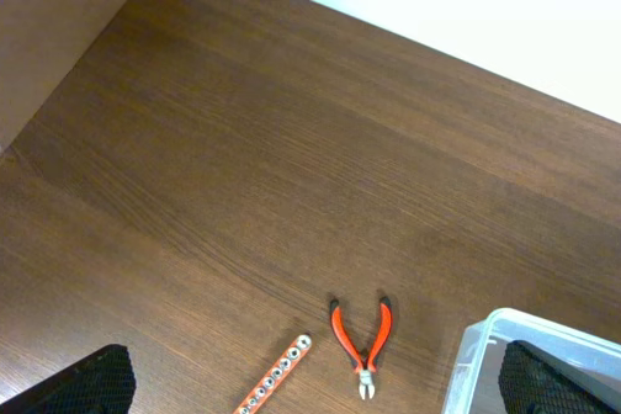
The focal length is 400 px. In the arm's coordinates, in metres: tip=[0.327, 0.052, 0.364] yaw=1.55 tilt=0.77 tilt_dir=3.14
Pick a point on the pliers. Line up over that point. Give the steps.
Pliers: at (364, 364)
Going straight down, the gripper lands at: (323, 356)
Offset right in the image ≈ 0.046 m
Offset up in the image ≈ -0.008 m
Image right, in the arm's axes = (cos(yaw), sin(yaw)) = (cos(1.55), sin(1.55)) = (0.021, 1.000)
Image up, in the arm's axes = (-sin(yaw), cos(yaw)) = (-1.000, 0.021)
Move = offset right * image right + offset up * image up = 0.046 * (0.021, 1.000) + (-0.008) * (-1.000, 0.021) = (0.009, 0.046) m
Goal = tip + move = (0.327, 0.052) + (0.009, 0.046) = (0.336, 0.098) m
Length of the move = sqrt(0.009^2 + 0.046^2) = 0.047 m
Lined up to begin with (within 0.02 m)? 0.047 >= 0.02, so no
